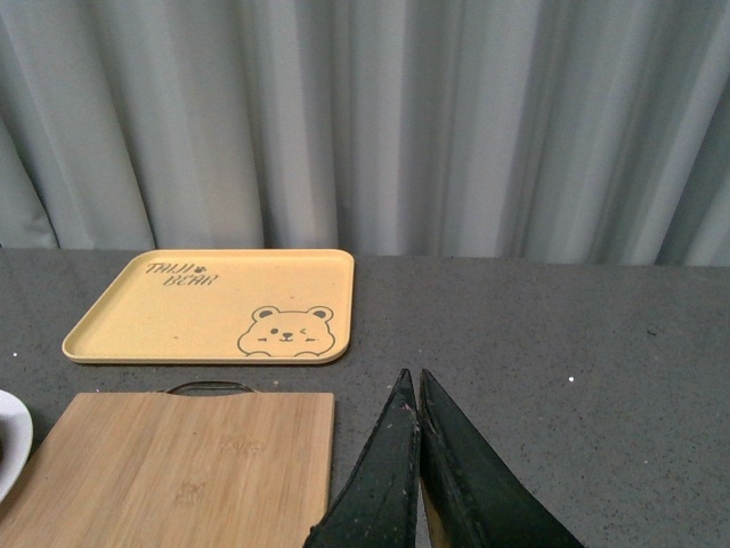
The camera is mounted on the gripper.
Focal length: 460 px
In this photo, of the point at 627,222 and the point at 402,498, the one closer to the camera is the point at 402,498.
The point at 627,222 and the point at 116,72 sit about 0.716 m from each other.
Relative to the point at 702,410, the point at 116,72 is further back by 0.139 m.
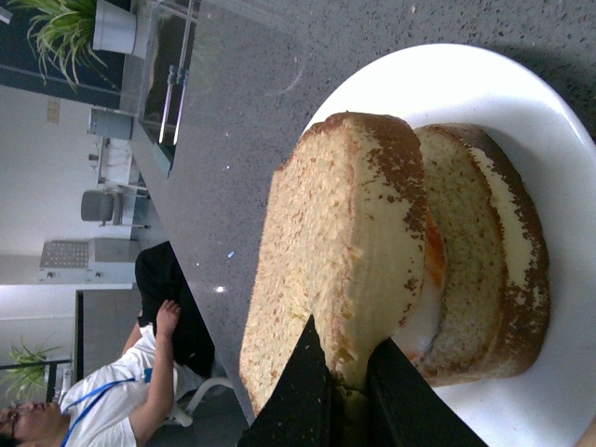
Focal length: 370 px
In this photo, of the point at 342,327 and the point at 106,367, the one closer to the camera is the point at 342,327.
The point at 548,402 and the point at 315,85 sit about 0.255 m from each other.
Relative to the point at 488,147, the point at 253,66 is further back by 0.281 m.
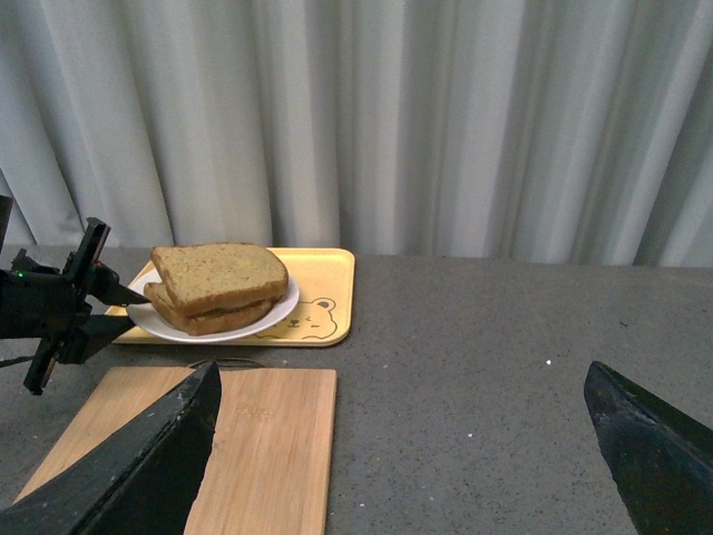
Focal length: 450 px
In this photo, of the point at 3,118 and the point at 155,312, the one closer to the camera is the point at 155,312.
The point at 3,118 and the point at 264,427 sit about 0.595 m from each other.
